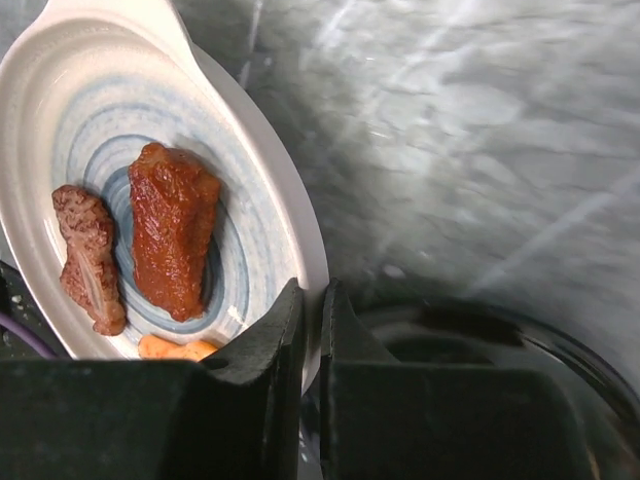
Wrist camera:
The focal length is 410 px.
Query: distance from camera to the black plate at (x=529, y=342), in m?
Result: 0.137
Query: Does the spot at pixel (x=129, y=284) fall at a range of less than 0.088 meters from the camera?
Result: no
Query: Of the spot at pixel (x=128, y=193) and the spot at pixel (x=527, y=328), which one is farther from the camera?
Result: spot at pixel (x=128, y=193)
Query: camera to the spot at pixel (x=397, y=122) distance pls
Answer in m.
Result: 0.144
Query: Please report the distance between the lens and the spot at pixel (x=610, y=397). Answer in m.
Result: 0.136
